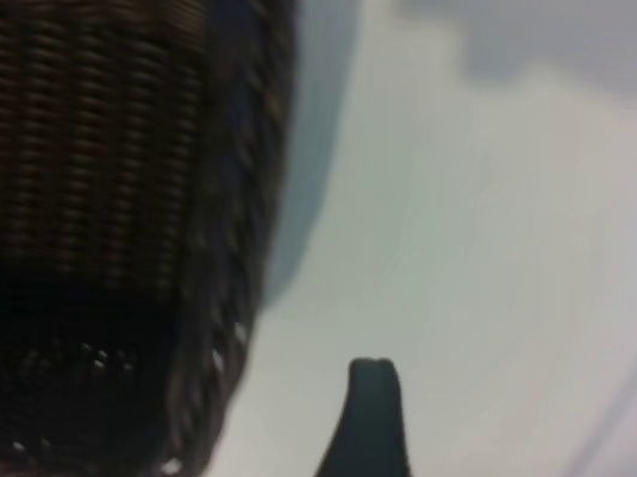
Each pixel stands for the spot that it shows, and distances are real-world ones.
As the crow flies, the spot at pixel (72,213) to the spot at pixel (166,196) is four centimetres.
The spot at pixel (18,204) has a depth from the camera of twenty-four centimetres.
In camera coordinates, the spot at pixel (72,213) has a depth of twenty-four centimetres.
The straight-line distance between the spot at pixel (553,470) and the spot at pixel (162,226) is twenty centimetres.
The spot at pixel (425,314) sits twenty-eight centimetres from the camera.
The spot at pixel (166,196) appears at a camera distance of twenty-four centimetres.
The distance between the lens and the spot at pixel (553,470) is twenty-eight centimetres.
The range from the camera to the spot at pixel (162,226) is twenty-five centimetres.
